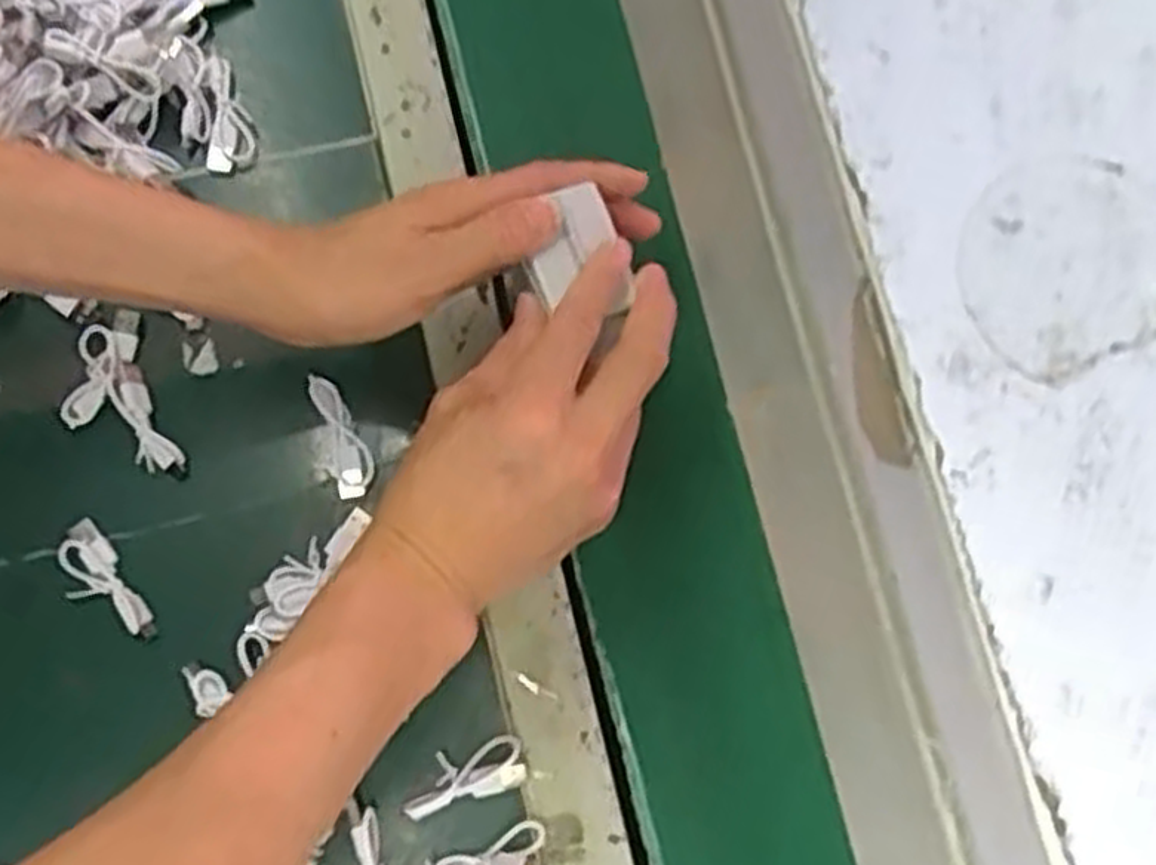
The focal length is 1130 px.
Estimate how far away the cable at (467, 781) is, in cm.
52.1
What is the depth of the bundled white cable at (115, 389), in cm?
55.3
